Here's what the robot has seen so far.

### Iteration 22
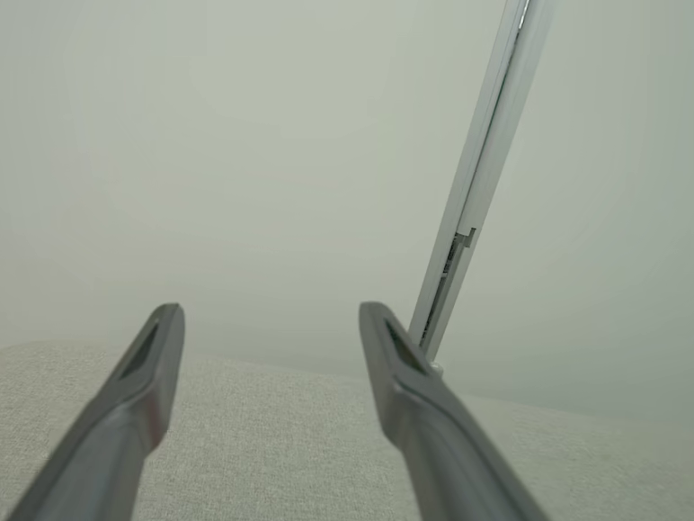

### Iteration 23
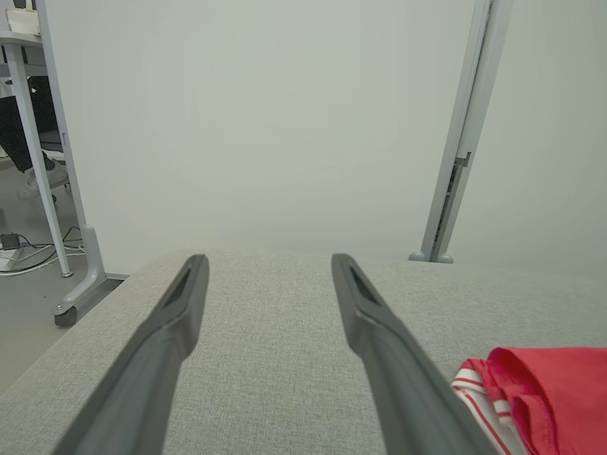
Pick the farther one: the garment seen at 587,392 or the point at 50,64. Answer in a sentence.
The farther one is the point at 50,64.
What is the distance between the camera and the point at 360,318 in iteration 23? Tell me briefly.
7.7 cm.
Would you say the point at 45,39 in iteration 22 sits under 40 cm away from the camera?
No
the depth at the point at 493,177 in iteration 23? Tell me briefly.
Somewhere near 76.2 cm.
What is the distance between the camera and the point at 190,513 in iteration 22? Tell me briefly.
26.2 cm, roughly.
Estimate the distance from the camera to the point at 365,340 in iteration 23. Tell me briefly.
7.6 cm or so.
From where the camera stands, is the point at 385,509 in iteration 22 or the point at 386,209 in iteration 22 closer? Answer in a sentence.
The point at 385,509 in iteration 22 is closer.
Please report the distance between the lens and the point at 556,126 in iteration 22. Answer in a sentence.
The depth is 74.5 cm.
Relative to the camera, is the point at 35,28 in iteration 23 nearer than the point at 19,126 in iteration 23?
Yes
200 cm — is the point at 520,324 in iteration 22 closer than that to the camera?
Yes
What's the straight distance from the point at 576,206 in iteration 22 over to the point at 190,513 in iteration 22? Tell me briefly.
Roughly 75.2 cm in a straight line.
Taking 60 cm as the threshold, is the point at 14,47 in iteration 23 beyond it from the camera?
Yes
